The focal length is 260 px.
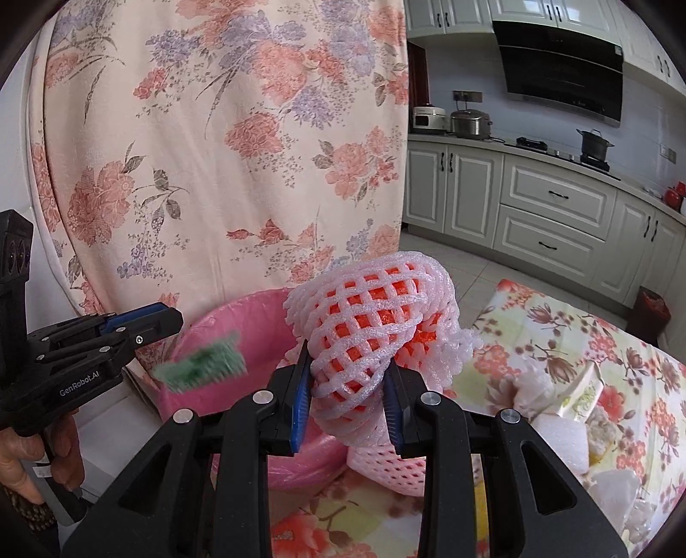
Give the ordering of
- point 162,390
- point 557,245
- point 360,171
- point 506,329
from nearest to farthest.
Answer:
point 162,390
point 506,329
point 360,171
point 557,245

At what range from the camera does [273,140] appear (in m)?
0.329

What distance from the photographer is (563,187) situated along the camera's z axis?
1020 mm

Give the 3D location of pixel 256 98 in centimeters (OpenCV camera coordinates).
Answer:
(-12.2, -25.6, 28.4)

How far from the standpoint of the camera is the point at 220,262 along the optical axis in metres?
0.369

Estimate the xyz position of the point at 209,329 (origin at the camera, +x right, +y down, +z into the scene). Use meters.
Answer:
(-0.179, 0.060, 0.314)

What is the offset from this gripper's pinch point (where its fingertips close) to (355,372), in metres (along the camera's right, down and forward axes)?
(0.003, -0.006, -0.042)

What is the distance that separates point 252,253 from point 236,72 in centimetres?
28.1

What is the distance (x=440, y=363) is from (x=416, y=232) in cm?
200.2

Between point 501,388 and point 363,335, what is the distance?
0.916ft

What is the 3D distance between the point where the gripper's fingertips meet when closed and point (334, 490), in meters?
0.177

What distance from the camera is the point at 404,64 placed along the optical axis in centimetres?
42.8

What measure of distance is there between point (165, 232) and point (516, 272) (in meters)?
1.808

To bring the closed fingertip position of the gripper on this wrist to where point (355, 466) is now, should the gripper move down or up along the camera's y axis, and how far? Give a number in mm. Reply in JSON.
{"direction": "down", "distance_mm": 101}

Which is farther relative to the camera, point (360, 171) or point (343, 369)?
point (360, 171)

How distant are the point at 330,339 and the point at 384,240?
55.5cm

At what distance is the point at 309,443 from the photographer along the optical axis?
0.569 feet

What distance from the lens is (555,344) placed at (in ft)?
0.975

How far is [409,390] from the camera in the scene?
0.080 meters

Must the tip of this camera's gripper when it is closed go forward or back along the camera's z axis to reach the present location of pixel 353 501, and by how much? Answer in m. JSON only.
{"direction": "forward", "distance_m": 0.057}

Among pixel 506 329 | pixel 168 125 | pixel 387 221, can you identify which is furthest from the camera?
pixel 387 221

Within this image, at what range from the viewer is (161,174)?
0.846 feet

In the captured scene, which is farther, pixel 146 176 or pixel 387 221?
pixel 387 221

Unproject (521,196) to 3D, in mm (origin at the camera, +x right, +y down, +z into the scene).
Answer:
(1045, -513, 1247)

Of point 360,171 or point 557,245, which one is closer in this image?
point 360,171

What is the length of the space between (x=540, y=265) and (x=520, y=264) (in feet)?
0.472

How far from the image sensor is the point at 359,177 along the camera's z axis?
19.58 inches
